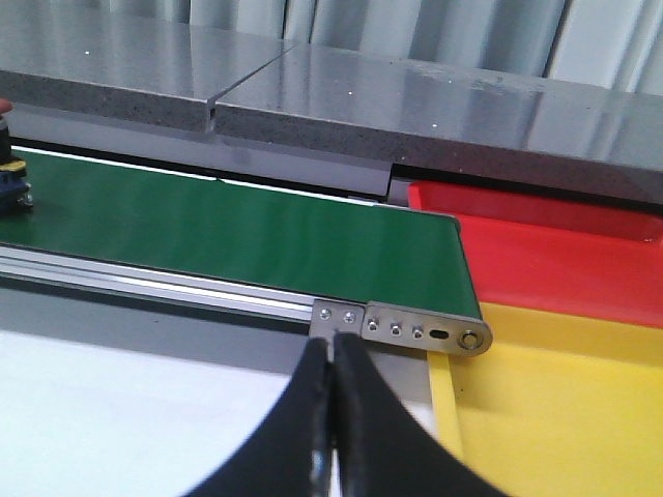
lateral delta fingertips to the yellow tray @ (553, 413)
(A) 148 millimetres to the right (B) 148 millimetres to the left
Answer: A
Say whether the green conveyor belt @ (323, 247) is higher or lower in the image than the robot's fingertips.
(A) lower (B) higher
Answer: B
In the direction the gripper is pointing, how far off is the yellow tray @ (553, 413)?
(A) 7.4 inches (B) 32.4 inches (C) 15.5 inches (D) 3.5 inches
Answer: A
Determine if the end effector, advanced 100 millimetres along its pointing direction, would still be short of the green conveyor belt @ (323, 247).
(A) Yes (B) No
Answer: A
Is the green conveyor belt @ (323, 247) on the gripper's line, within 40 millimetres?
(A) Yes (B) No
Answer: B
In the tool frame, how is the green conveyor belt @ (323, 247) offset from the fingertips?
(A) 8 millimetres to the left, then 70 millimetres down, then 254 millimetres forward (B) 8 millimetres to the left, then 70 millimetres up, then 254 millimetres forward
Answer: A
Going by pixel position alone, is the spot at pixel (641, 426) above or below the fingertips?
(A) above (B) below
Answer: B
